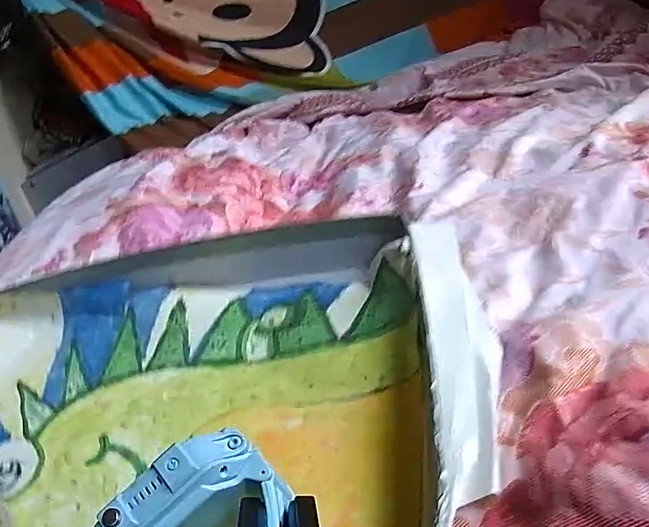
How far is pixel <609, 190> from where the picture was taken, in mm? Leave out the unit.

361

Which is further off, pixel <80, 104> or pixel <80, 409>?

pixel <80, 104>

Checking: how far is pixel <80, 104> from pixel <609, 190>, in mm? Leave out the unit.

1272

